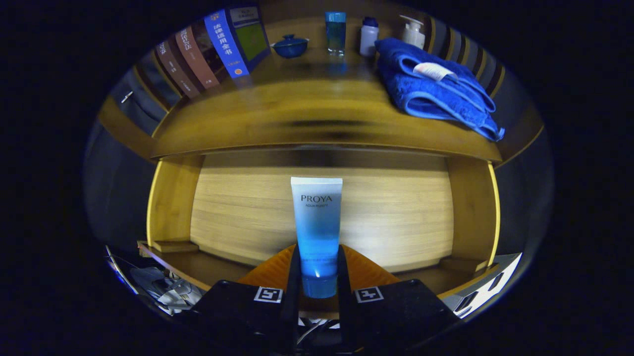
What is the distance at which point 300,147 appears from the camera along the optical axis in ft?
0.449

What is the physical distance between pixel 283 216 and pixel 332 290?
5.37 inches

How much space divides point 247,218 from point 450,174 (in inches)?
13.62

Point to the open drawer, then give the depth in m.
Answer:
[396, 212], 0.212 m

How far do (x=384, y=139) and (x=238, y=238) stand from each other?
24.6cm

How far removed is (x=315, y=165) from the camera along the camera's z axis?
0.783 feet

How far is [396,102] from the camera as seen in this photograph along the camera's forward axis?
134mm

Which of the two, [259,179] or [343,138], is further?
[259,179]

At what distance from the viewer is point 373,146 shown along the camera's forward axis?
12.9cm

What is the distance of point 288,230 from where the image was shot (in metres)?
0.216

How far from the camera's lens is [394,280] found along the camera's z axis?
0.075 m

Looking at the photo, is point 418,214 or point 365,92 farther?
point 418,214

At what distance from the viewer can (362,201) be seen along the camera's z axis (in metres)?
0.220

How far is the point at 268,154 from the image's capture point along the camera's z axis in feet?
0.821

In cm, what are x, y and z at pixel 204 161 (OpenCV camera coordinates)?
(-23.1, -5.2, 26.0)

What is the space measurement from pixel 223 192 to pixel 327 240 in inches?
8.24

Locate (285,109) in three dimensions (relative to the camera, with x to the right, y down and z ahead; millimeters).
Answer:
(-37, -92, 152)

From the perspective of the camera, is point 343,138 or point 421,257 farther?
point 421,257
